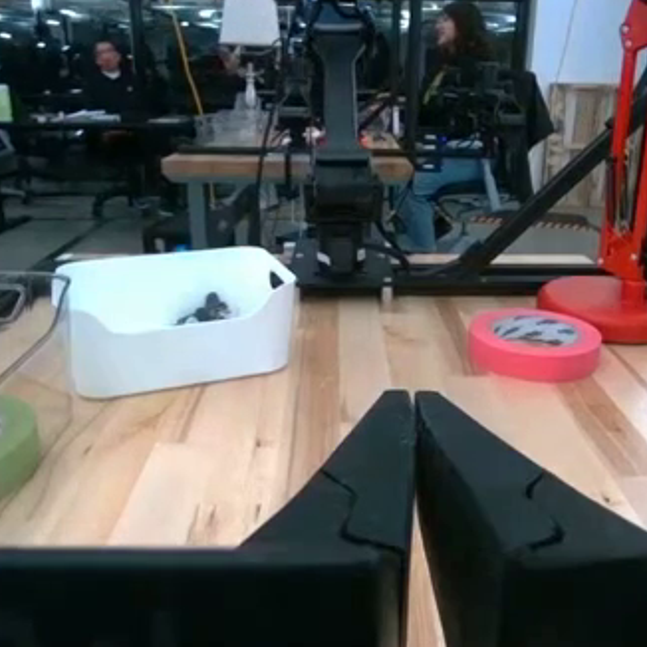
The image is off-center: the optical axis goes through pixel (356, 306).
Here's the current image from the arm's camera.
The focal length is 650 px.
What is the position of the pink roll expressed in the camera frame? Axes: x forward, y left, z up. Answer in millimetres.
568, -158, -35
